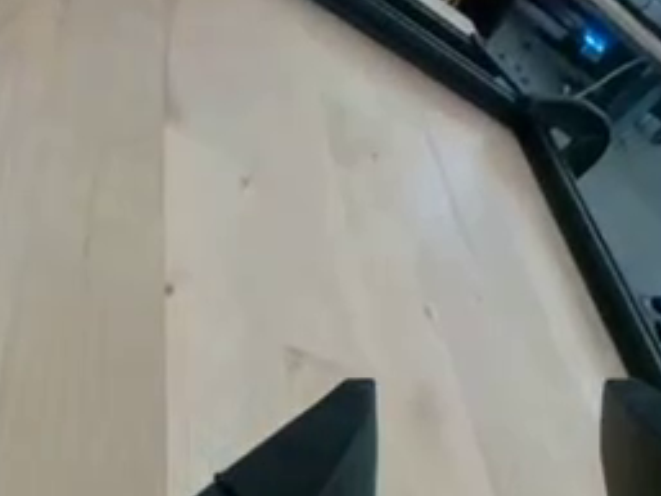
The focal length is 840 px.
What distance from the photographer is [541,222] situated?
547mm

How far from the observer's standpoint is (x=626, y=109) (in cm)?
307.6

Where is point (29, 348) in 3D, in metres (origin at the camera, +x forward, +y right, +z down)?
(0.229, -0.080, 0.027)

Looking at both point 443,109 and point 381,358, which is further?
point 443,109

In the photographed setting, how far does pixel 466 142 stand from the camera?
0.555 metres

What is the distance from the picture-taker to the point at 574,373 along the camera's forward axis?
42.8cm

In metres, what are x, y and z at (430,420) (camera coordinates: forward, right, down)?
(0.321, 0.040, 0.067)

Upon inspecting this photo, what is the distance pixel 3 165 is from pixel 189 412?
0.097m

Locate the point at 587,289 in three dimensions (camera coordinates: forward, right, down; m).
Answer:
(0.521, 0.166, 0.027)

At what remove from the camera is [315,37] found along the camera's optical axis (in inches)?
19.93

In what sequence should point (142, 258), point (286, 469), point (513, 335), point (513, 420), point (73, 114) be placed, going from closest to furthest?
point (286, 469) → point (142, 258) → point (73, 114) → point (513, 420) → point (513, 335)

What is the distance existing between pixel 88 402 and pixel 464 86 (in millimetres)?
443

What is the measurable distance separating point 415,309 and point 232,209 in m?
0.095

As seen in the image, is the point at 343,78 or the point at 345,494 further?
the point at 343,78

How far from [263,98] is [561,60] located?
4006mm

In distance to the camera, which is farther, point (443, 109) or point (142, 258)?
point (443, 109)

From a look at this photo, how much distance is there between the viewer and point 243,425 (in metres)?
0.258

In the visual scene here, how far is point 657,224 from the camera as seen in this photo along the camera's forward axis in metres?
3.838

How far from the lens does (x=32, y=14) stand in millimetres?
332

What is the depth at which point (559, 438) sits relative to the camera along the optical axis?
0.374 m

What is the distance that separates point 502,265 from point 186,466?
271 mm

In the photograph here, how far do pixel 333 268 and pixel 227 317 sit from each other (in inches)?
2.92

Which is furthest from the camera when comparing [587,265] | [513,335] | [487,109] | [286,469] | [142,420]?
[487,109]
